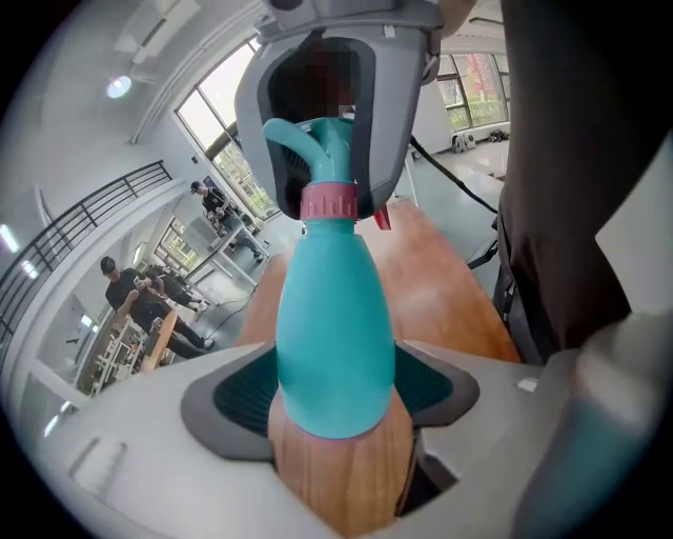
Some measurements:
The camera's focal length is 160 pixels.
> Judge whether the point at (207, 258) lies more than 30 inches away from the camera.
Yes.
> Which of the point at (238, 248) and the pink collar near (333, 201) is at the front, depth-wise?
pink collar near (333, 201)
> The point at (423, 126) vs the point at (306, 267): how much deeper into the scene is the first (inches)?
103.0
